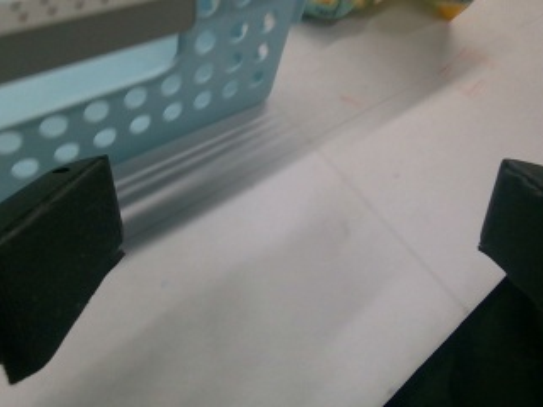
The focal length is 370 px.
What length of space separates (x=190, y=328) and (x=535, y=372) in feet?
0.45

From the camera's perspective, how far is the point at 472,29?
0.27 metres

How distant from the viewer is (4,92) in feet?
0.57

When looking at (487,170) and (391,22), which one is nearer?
(487,170)

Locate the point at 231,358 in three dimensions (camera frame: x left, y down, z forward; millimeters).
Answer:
(14, 56, 134)

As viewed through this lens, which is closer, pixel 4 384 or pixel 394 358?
pixel 4 384

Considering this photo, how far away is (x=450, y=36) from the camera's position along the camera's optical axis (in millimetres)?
261

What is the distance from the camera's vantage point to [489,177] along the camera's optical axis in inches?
7.82

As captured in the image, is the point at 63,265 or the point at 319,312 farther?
the point at 319,312

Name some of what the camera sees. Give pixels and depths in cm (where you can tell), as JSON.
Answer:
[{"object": "basket", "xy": [138, 111], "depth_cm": 14.7}, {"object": "cloth", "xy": [341, 9]}]

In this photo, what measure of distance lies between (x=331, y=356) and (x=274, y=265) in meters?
0.04

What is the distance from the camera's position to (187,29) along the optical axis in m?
0.11

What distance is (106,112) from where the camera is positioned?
13.8 cm

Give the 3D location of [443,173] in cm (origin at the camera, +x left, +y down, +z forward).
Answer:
(-9.2, -1.6, 19.5)

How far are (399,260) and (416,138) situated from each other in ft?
0.26

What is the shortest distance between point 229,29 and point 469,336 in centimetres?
15.6

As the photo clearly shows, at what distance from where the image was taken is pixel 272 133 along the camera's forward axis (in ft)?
0.62

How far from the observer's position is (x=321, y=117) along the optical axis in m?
0.20
